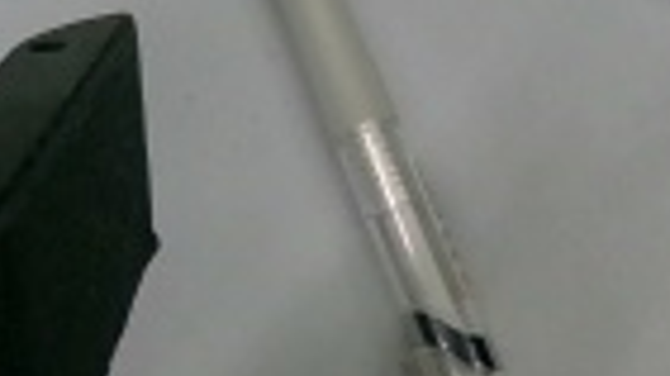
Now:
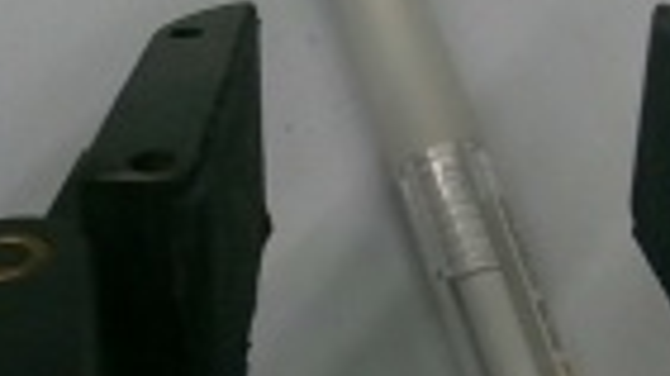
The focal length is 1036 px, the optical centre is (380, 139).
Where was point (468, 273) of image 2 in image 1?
[390, 211]
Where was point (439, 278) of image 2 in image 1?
[369, 217]
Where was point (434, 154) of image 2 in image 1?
[364, 128]
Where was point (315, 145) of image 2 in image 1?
[276, 129]
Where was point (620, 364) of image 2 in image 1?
[504, 280]
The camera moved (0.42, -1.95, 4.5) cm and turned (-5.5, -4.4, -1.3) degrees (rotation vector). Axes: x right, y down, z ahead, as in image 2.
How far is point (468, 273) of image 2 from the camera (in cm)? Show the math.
In image 1: (390, 211)
Lens distortion: small
With the camera's turn undone = (390, 211) rotated by (5.5, 4.4, 1.3) degrees = (469, 113)
Disparity in y = 113 - 273 = -160 px
Pixels from centre = 113 - 139 = -26 px
Depth = (focal length * move down - pixels from centre * move ahead) / disparity = (1036 * (-1.95) - (-26) * 4.5) / (-160) = (-2020.2 - (-117)) / (-160) = -1903.2 / (-160) = 11.9 cm
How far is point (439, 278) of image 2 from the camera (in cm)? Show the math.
In image 1: (369, 217)
Lens distortion: small
With the camera's turn undone = (369, 217) rotated by (5.5, 4.4, 1.3) degrees = (448, 118)
Disparity in y = 118 - 278 = -160 px
Pixels from centre = 118 - 139 = -21 px
Depth = (focal length * move down - pixels from centre * move ahead) / disparity = (1036 * (-1.95) - (-21) * 4.5) / (-160) = (-2020.2 - (-94.5)) / (-160) = -1925.7 / (-160) = 12.0 cm
